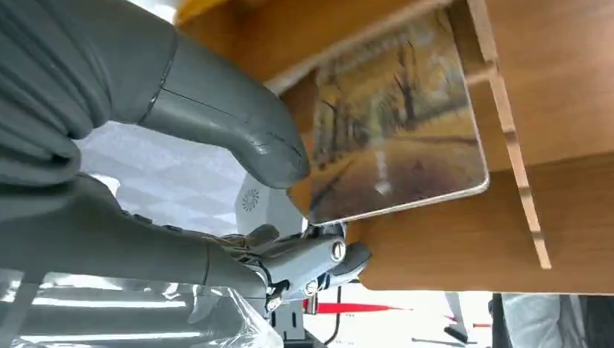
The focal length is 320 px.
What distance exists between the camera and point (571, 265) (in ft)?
0.481

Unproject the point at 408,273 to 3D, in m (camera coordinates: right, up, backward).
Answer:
(0.061, -0.059, -0.192)

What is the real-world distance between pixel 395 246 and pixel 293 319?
3.314 ft

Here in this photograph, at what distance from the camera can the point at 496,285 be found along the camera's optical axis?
160 mm

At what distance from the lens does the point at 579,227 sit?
15.2cm

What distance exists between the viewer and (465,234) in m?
0.183

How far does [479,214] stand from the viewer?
0.184 m

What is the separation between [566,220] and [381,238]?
98mm

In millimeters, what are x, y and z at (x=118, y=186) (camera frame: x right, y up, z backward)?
(-1629, -110, -2757)

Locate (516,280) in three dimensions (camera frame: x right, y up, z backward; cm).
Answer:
(10.1, -5.2, -15.6)

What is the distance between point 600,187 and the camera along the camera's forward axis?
0.156 m

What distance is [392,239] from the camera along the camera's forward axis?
0.209m

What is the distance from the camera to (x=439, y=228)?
0.637 feet

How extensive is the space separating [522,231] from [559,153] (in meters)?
0.047

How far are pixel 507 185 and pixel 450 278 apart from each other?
6.2 centimetres

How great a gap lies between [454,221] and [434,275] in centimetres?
3.4

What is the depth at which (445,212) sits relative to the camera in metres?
0.197

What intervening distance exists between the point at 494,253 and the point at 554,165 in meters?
0.058
